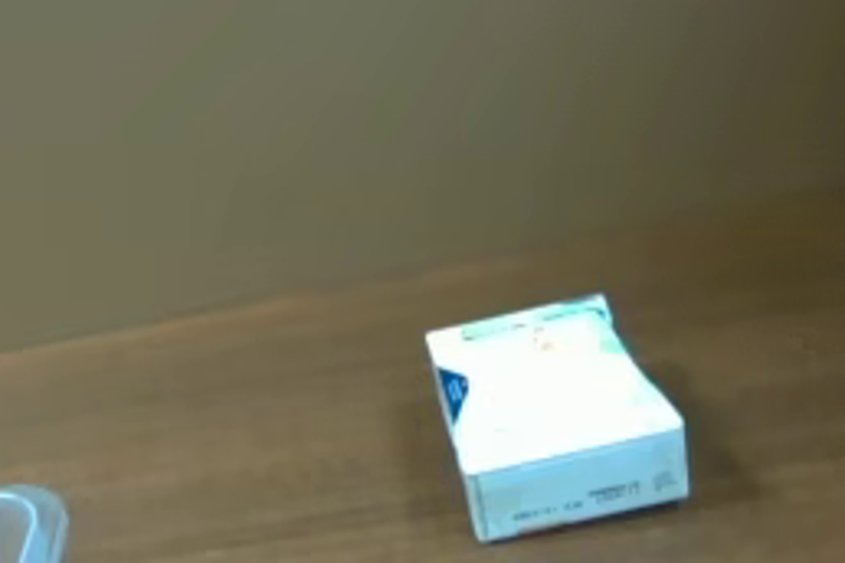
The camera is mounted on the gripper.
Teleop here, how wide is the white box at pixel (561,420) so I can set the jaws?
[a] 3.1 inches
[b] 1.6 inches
a
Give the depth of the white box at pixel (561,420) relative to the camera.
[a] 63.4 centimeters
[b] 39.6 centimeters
b
